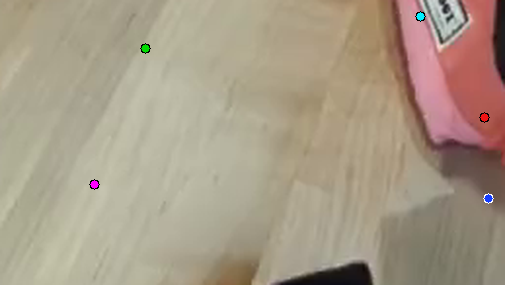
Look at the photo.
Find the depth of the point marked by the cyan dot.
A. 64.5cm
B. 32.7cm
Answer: B.
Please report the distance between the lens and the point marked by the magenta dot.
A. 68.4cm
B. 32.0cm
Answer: B.
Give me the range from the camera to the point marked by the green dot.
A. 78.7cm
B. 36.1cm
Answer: B.
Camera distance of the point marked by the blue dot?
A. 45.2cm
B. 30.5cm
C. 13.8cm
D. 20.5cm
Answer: B.
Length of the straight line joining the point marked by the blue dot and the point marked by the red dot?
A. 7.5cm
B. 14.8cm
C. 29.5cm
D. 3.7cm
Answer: D.
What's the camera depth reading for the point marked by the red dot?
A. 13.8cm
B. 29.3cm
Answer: B.
